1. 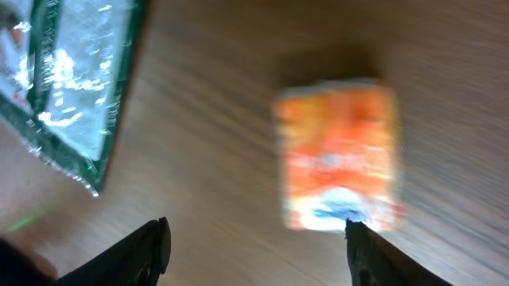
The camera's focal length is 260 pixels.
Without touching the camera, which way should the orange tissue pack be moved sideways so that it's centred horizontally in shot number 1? Left.
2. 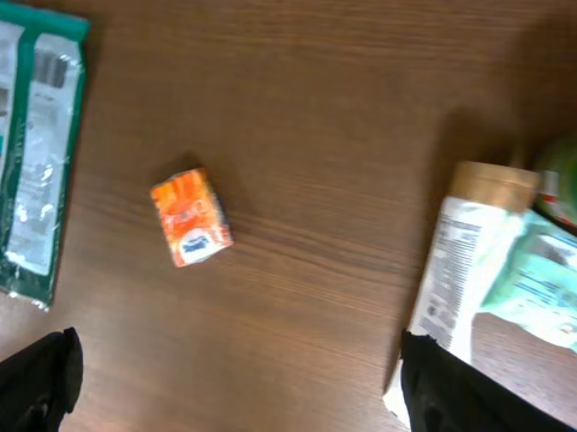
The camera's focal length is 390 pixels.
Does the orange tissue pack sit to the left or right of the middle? Left.
